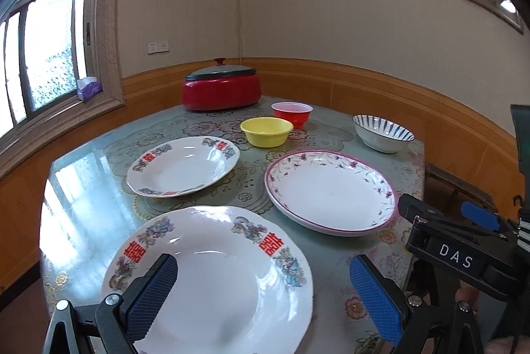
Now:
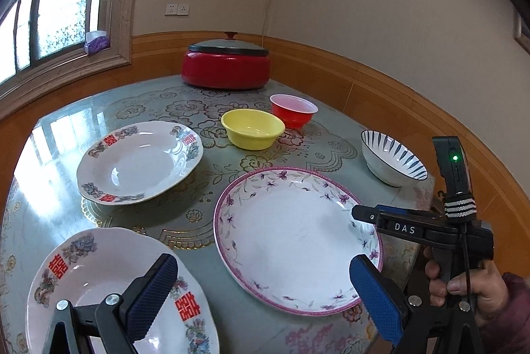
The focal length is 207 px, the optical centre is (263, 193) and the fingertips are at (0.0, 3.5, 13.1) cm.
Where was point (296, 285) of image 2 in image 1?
[341, 222]
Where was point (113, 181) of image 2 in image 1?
[165, 184]
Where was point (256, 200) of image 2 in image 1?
[289, 177]
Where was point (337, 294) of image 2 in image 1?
[372, 223]
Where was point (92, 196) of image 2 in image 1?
[154, 194]
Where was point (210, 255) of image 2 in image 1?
[270, 216]
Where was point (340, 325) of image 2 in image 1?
[383, 247]
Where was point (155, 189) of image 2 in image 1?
[209, 181]
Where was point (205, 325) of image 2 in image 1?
[290, 250]
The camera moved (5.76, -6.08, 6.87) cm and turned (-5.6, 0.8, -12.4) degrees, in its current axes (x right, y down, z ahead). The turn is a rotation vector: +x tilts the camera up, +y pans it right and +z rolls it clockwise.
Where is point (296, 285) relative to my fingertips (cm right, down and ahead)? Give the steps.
Match in image 1: (341, 222)
Lens distortion: small
Without the rotation = (341, 222) rotated by (5.6, -0.8, 12.4) degrees = (331, 217)
Parallax in y = 217 - 285 = -68 px
Pixels from centre = 217 - 193 = 24 px
Depth = (focal length * move down - pixels from centre * move ahead) / parallax = (207 * (-6.08) - 24 * 6.87) / (-68) = (-1258.56 - 164.88) / (-68) = -1423.44 / (-68) = 20.9 cm
Right of the camera: about 3.6 cm
Down from the camera: about 10.0 cm
From the fingertips = (right, down, depth) - fingertips = (3.6, 10.0, 20.9) - (0.0, 3.5, 13.1) = (3.6, 6.5, 7.8) cm
Would closing now pinch that exact spot? no
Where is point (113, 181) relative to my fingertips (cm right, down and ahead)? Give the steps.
Match in image 1: (165, 184)
Lens distortion: too large to triangulate
Depth by eye: about 24.7 cm
Right of the camera: about -22.1 cm
Down from the camera: about -1.8 cm
From the fingertips = (right, down, depth) - fingertips = (-22.1, -1.8, 24.7) - (0.0, 3.5, 13.1) = (-22.1, -5.3, 11.6) cm
Would closing now pinch that exact spot? no
